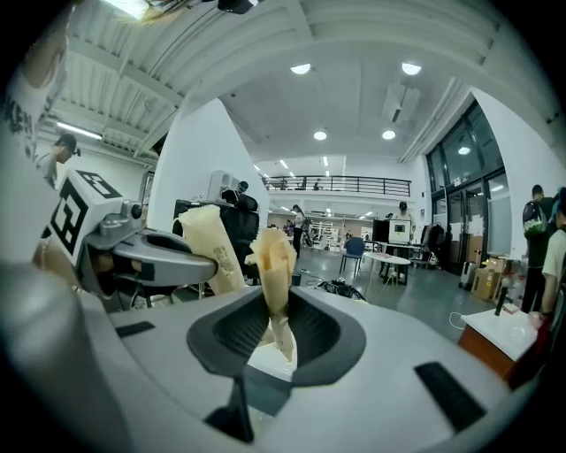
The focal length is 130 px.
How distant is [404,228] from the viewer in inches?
78.37

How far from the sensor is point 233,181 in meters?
3.030

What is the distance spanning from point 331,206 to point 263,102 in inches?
225.18

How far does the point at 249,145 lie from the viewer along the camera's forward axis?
7282 mm

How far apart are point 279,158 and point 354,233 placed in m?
5.903

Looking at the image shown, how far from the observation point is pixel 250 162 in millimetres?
4009

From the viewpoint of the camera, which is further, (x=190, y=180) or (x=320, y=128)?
(x=320, y=128)

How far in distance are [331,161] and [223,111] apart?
5.993 meters

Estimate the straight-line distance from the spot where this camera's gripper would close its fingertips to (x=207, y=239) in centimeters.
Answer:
8.7

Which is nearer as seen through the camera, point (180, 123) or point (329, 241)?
point (180, 123)

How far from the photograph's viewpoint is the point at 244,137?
22.096ft

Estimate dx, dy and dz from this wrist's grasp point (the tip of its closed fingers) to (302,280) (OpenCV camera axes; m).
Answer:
(0.356, 0.925, 2.008)

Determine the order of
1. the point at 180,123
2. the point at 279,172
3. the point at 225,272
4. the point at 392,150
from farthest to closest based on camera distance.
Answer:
the point at 279,172, the point at 392,150, the point at 180,123, the point at 225,272

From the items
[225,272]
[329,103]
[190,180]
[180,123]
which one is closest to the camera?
[225,272]

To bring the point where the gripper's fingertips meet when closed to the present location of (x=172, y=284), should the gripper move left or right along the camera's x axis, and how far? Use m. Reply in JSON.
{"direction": "left", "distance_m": 0.102}

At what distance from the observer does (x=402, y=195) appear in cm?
471.7

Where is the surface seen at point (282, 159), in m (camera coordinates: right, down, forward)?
(0.029, -3.670, 7.342)

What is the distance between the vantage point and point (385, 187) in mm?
5137

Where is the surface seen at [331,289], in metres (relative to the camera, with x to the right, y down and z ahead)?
(0.685, 0.938, 1.683)

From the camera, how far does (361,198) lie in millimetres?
5482

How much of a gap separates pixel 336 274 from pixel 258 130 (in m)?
7.274

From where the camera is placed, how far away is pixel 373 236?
100.84 inches

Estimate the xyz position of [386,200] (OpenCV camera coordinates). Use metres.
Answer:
(4.684, -0.993, 5.019)

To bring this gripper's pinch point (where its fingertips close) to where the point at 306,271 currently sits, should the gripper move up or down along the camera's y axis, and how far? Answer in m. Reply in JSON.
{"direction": "down", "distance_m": 0.949}

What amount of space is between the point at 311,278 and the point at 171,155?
289.7cm

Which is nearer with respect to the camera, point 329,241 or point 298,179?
point 329,241

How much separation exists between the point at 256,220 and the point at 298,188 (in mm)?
5684
